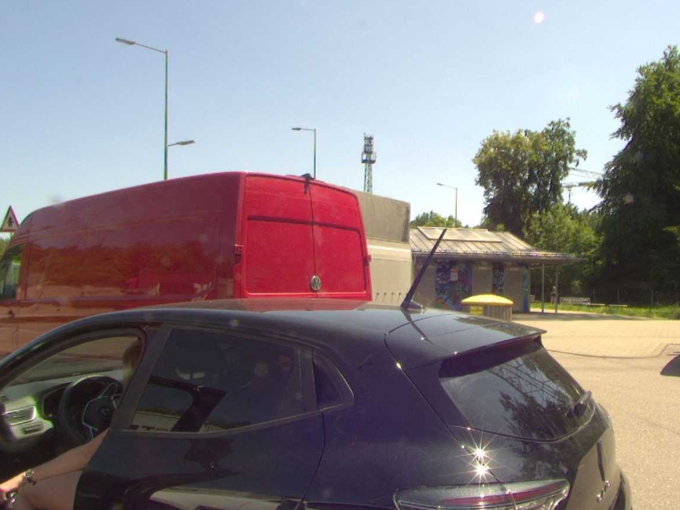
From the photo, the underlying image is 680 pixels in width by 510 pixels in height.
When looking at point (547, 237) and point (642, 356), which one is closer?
point (642, 356)

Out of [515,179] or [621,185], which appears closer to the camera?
[621,185]

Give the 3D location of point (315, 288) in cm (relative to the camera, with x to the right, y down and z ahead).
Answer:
(-22, 31, 553)

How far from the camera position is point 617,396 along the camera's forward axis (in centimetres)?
768

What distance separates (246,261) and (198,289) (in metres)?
0.54

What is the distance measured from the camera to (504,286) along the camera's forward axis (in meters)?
29.3

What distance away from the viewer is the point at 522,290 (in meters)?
29.4

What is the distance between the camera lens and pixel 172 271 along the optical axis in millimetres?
5583

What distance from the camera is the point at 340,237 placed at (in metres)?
5.94

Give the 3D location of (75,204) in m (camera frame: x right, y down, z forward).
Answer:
(-3.06, -0.56, 7.25)

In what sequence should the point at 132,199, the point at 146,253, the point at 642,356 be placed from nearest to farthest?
the point at 146,253 < the point at 132,199 < the point at 642,356

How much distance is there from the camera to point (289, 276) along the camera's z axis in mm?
5382

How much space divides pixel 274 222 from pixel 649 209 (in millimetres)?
49174

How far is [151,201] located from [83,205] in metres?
1.45

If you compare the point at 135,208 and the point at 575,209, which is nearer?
the point at 135,208

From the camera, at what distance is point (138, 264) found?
599 cm

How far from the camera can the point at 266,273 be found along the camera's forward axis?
5.21 meters

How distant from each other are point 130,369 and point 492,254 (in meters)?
25.4

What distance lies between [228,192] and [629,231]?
49676 millimetres

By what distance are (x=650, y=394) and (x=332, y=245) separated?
17.3 ft

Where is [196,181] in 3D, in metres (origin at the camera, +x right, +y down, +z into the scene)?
(-1.30, -0.64, 5.55)

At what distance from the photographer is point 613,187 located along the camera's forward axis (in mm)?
49153

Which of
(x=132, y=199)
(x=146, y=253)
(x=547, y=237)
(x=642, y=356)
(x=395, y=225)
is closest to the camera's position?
(x=146, y=253)
